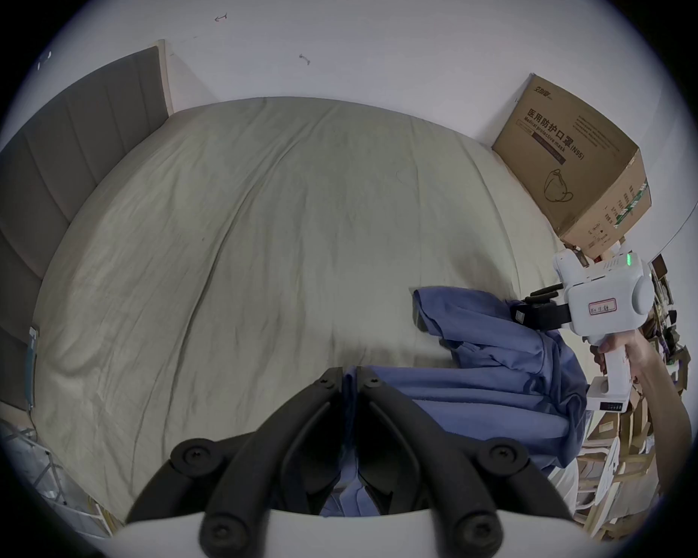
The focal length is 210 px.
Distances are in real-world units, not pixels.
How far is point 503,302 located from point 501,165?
750mm

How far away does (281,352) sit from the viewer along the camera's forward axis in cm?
19.7

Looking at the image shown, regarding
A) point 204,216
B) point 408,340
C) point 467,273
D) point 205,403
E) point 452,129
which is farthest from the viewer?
point 452,129

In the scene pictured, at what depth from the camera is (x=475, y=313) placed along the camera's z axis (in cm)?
24.1

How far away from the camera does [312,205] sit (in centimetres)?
30.2

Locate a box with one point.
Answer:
(572, 164)

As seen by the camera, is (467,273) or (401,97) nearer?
(467,273)

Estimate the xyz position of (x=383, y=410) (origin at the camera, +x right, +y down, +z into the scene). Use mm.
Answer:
(13, 50, 70)

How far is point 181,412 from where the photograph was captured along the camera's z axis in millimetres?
141

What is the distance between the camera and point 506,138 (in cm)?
68.3

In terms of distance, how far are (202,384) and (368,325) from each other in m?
0.186

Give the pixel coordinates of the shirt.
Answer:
(476, 399)

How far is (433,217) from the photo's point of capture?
34.3 centimetres

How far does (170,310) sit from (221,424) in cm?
13.8

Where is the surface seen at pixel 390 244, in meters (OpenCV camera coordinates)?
(0.058, -0.048, 0.291)

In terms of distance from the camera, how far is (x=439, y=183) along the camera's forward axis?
413 mm

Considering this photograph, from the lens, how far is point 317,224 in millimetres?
285

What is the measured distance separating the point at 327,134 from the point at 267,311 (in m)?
0.447

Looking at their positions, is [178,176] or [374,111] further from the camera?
[374,111]
